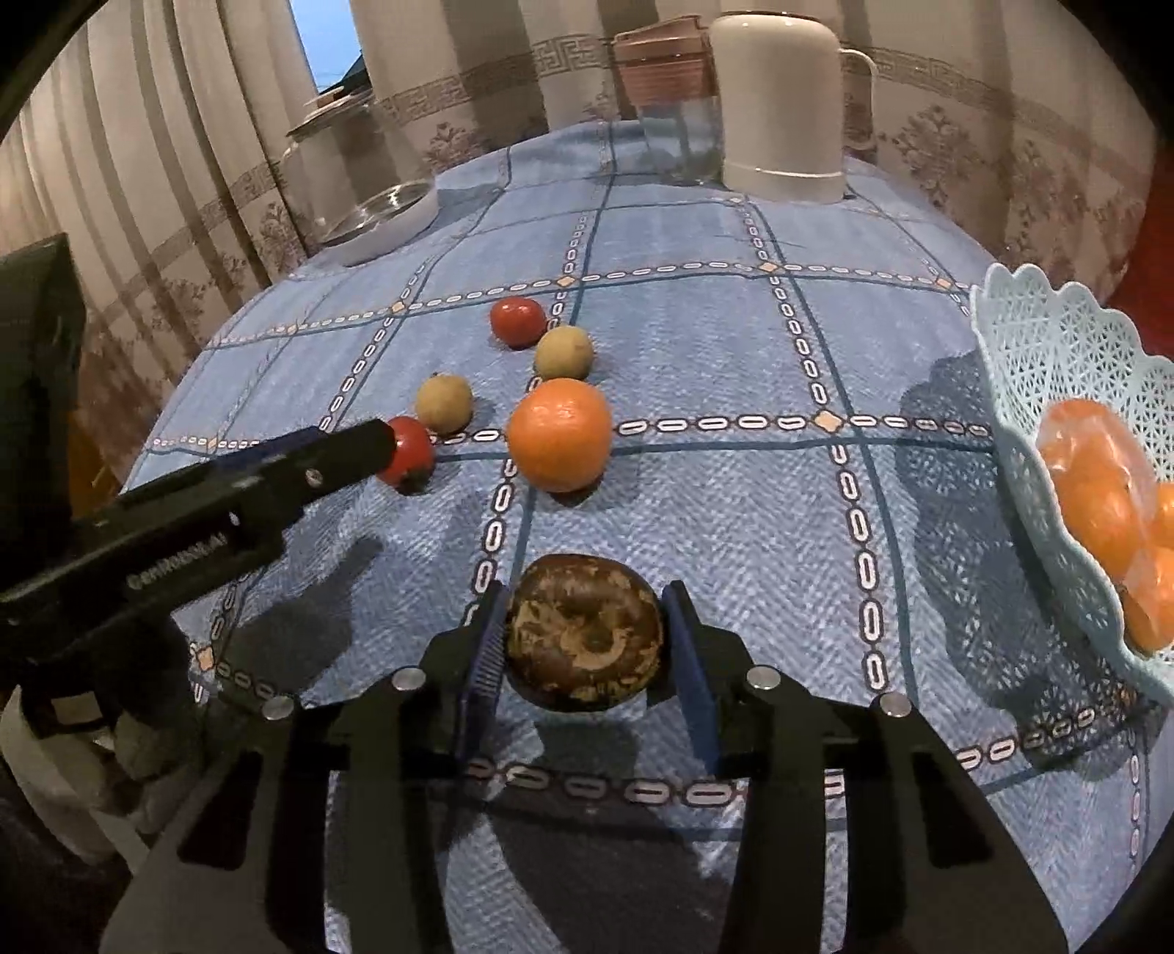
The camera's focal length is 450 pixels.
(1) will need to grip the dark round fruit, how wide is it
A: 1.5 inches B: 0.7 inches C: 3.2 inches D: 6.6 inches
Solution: A
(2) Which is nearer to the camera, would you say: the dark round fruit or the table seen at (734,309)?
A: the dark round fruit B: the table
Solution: A
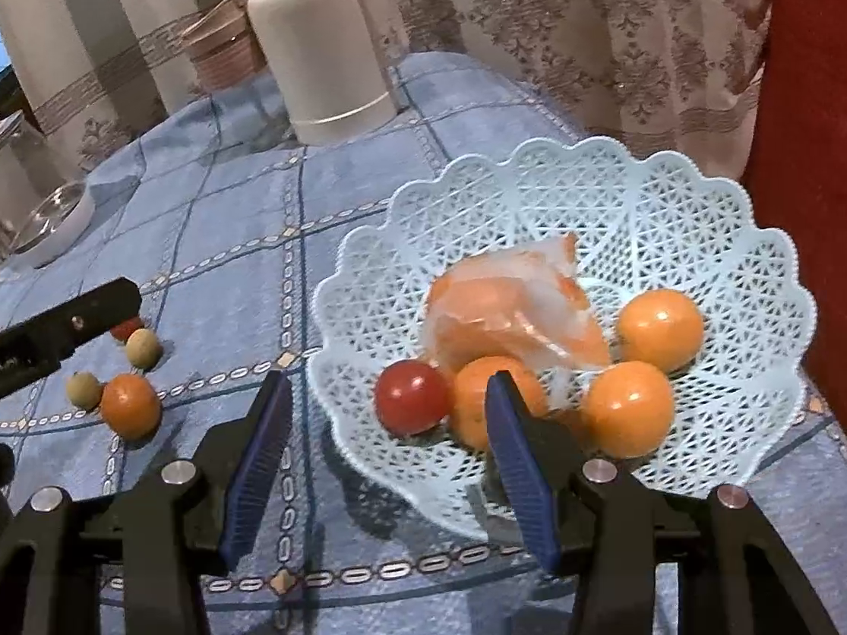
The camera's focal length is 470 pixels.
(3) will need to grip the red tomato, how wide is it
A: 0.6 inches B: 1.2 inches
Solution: B
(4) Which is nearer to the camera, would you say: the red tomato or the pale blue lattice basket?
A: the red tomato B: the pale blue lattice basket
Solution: A
